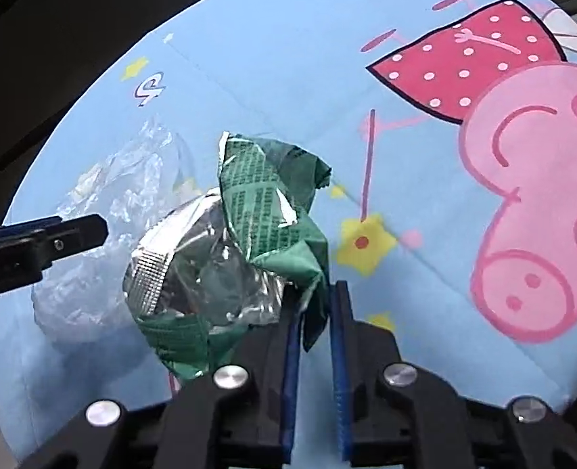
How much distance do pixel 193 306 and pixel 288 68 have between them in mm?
237

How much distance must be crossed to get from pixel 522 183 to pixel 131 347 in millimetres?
223

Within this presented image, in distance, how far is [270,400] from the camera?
0.079 meters

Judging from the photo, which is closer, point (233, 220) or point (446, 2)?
point (233, 220)

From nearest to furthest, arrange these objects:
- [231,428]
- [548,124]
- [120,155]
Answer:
[231,428], [548,124], [120,155]

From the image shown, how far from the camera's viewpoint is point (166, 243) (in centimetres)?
12.2

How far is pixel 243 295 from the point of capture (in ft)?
0.380

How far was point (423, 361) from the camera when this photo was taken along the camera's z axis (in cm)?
15.4

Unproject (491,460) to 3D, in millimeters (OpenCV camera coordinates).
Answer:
(38, 45, 65)

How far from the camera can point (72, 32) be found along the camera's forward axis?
795mm

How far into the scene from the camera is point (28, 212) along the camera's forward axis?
37.0cm

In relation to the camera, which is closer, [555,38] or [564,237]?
[564,237]

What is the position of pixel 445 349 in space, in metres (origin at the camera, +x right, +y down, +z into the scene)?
(0.061, 0.046, 0.152)

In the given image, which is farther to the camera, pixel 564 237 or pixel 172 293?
pixel 564 237

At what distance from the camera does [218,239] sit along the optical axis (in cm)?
12.2

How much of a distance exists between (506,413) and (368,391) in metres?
0.028

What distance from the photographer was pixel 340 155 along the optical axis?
22.9 centimetres

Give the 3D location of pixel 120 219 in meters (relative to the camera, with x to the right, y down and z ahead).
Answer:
(-0.113, -0.008, 0.263)

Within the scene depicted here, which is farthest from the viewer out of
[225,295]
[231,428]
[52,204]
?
[52,204]

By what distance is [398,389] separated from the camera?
7.5 centimetres

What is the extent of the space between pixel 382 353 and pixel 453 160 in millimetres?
136

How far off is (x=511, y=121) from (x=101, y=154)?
33.9 cm

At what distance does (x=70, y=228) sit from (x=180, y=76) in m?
0.223
